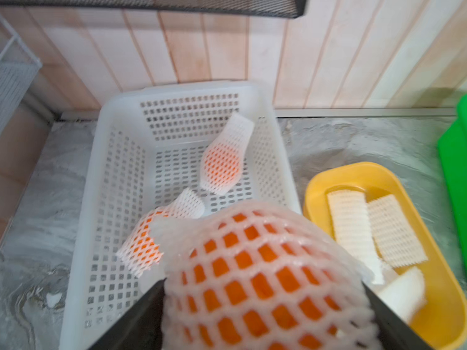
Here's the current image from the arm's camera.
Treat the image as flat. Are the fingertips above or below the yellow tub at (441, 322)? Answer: above
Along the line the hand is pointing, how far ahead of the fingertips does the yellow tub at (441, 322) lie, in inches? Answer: 3.9
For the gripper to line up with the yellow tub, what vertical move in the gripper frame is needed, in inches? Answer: 8.3 down
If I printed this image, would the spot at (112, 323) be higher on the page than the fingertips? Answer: no
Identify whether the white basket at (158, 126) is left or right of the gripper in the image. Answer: left
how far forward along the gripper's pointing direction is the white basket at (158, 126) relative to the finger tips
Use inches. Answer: 11.8
